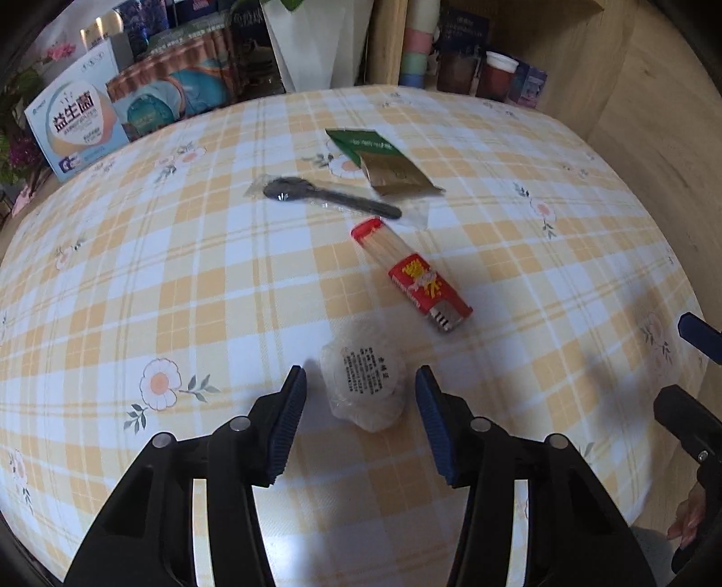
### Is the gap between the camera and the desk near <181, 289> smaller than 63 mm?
nope

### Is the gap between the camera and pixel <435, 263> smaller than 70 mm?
nope

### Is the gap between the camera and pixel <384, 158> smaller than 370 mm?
yep

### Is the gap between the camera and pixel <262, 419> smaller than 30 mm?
nope

